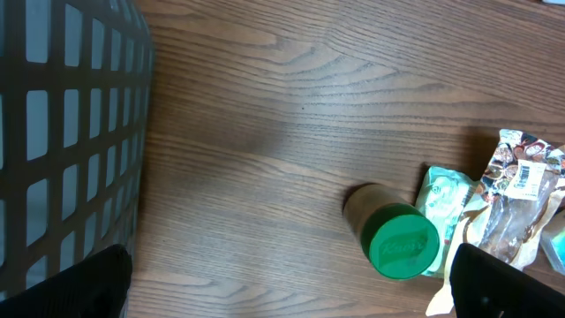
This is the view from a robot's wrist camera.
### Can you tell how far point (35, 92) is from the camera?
10.5 centimetres or so.

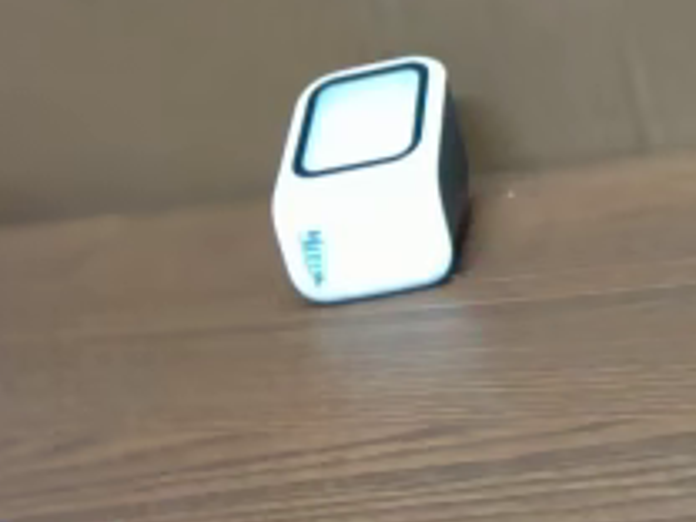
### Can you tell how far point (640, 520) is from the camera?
36.7 centimetres or so.

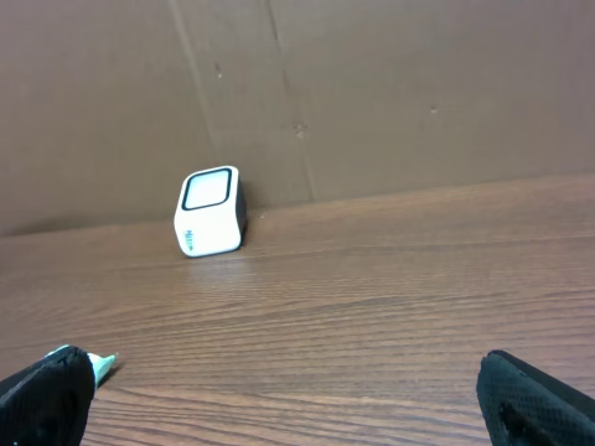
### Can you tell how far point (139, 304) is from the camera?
49.3 centimetres or so.

